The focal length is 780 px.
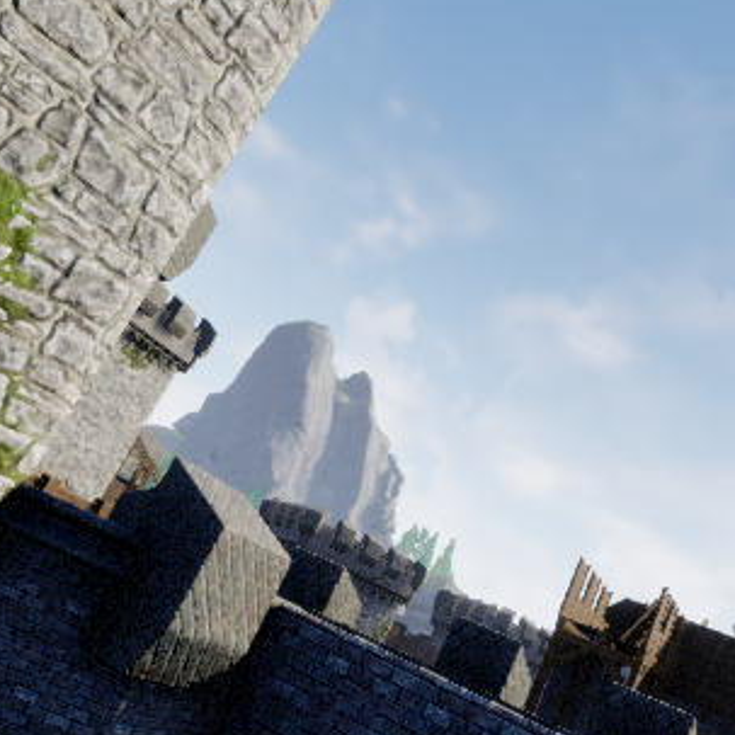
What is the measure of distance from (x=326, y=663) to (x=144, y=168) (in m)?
6.19

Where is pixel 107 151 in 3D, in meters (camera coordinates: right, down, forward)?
(-2.66, -2.24, 8.80)

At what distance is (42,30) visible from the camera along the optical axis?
8.08 metres

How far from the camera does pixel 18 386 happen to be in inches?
336

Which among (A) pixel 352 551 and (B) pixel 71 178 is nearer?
(B) pixel 71 178

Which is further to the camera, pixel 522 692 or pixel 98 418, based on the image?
pixel 98 418

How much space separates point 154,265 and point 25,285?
158cm

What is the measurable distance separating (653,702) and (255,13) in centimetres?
1112

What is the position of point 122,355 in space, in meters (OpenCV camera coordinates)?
(-13.89, -0.48, 47.74)

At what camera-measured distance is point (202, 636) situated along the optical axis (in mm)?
8632

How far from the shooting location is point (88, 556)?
8.72 metres

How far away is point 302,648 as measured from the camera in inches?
388

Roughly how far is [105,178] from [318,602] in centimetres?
933

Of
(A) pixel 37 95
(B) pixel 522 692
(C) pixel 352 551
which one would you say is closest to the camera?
(A) pixel 37 95

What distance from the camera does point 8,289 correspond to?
8277 millimetres

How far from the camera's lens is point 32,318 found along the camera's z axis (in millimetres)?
8516

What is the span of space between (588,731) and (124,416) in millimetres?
31972

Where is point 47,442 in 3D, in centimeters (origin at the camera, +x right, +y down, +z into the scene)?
(-344, 87, 905)

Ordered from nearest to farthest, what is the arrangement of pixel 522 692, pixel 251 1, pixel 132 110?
pixel 132 110 < pixel 251 1 < pixel 522 692

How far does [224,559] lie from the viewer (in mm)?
8661

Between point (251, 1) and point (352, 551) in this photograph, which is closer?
point (251, 1)

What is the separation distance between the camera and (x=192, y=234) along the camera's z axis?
56.8ft

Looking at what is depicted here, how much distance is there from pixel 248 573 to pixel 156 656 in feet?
4.18
